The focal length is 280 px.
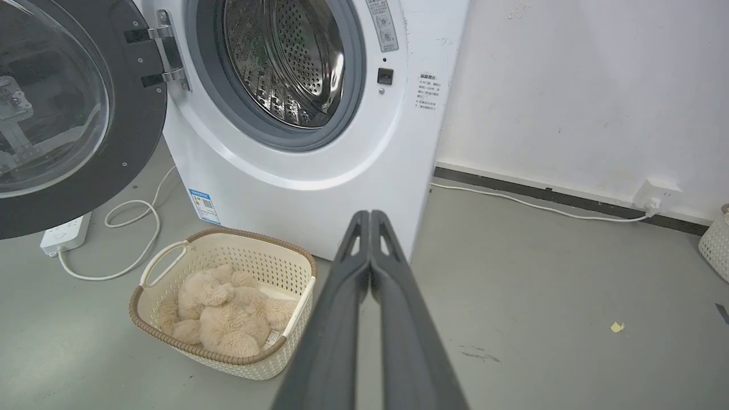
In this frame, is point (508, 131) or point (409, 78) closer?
point (409, 78)

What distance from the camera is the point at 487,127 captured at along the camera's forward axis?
911 mm

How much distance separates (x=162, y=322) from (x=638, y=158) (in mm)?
1293

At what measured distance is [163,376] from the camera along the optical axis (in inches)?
20.12

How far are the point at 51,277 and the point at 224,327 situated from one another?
572 mm

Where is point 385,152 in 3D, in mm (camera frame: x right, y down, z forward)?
(38, -81, 464)

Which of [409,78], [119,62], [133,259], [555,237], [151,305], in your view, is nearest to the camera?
[409,78]

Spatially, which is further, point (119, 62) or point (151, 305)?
point (151, 305)

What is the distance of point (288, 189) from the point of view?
0.597 meters

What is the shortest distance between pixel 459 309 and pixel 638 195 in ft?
2.443

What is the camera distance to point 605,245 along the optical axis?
82.4 centimetres

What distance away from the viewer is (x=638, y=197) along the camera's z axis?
2.829ft

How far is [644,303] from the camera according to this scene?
0.670 m

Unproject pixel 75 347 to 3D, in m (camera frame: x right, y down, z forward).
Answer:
(-0.590, 0.301, 0.539)

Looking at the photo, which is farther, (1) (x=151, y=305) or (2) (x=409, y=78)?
(1) (x=151, y=305)

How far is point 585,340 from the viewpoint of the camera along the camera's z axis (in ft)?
1.963

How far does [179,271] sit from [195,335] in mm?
133

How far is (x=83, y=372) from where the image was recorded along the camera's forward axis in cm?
50.4

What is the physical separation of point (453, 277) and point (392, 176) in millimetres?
384

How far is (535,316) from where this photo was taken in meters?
0.644

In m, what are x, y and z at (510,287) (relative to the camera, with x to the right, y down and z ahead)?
(0.374, 0.221, 0.704)

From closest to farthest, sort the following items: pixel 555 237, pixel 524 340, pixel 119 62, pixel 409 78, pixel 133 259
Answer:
pixel 409 78, pixel 119 62, pixel 524 340, pixel 133 259, pixel 555 237

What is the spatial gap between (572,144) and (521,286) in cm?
48.6
